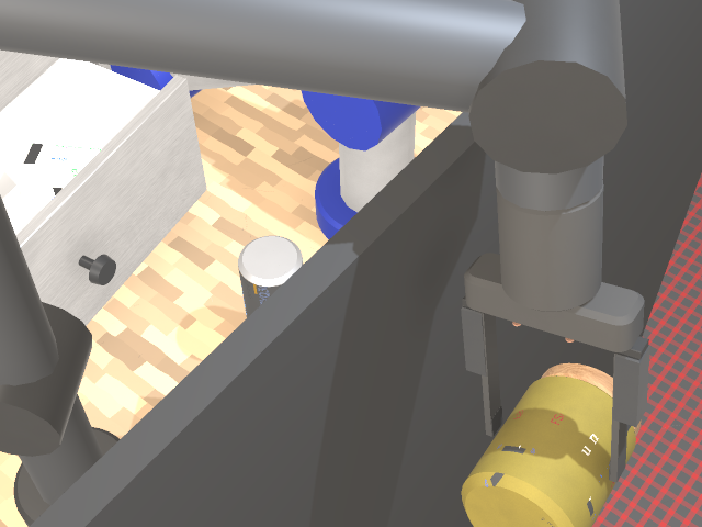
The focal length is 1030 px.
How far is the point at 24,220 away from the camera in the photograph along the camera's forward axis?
40.28 inches

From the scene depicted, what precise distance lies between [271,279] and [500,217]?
0.293 metres

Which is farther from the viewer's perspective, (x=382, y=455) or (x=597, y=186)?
(x=382, y=455)

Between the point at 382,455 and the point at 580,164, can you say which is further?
the point at 382,455

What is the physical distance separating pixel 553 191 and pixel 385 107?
336 mm

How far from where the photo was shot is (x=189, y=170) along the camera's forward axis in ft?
3.278

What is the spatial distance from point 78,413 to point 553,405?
1.102 feet

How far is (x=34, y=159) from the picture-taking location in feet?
3.129

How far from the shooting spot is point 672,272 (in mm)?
1948

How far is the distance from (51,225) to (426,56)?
1.497 feet

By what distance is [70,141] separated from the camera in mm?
1092

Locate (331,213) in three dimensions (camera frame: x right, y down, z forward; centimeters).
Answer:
(-1.9, -4.8, 99.9)

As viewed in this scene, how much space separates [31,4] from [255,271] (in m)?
0.414

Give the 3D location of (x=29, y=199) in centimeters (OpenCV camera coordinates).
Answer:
(-32.8, -6.5, 104.1)

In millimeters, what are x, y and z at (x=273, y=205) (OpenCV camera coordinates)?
(-79, -59, 1053)

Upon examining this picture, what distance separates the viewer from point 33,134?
104.6 centimetres

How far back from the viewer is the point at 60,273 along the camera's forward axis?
0.874m

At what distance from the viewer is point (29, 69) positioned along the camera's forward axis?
0.898 meters

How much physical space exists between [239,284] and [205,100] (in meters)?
0.267

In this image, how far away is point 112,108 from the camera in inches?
39.82
